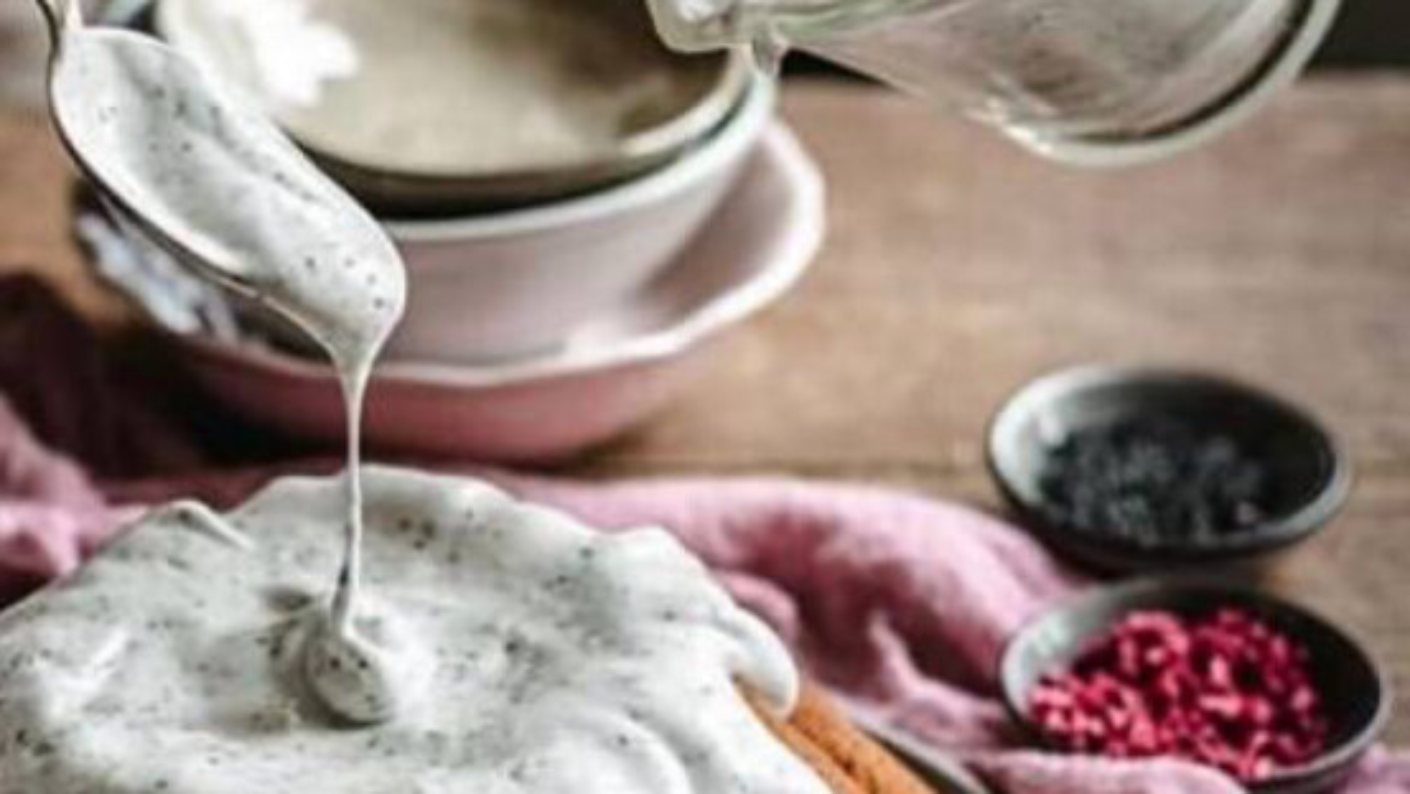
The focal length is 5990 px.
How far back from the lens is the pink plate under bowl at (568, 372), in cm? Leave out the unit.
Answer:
128.6
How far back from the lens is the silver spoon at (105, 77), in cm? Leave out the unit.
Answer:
113.6
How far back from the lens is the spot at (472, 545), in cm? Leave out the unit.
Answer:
111.9
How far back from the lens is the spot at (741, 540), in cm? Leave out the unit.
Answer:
127.3
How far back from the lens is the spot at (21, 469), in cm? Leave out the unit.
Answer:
129.4
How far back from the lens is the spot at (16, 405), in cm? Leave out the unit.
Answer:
133.2
